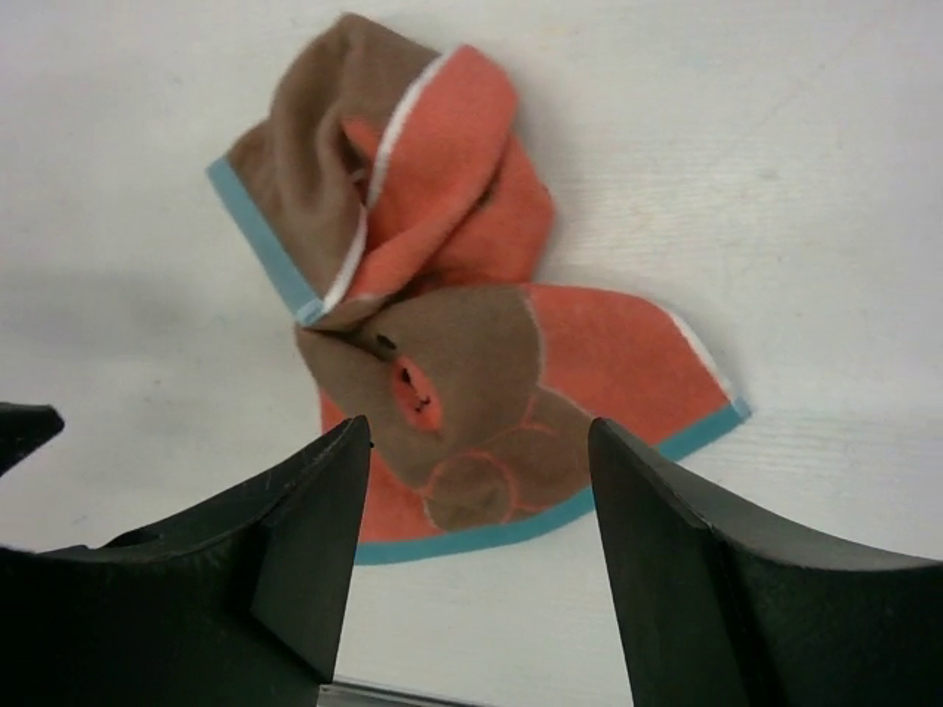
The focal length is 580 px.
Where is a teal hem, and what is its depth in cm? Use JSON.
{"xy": [715, 426], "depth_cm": 28.1}
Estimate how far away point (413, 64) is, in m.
0.265
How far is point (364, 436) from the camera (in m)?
0.142
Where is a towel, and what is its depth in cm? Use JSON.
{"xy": [388, 199], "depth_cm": 28.1}
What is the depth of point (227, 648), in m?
0.068
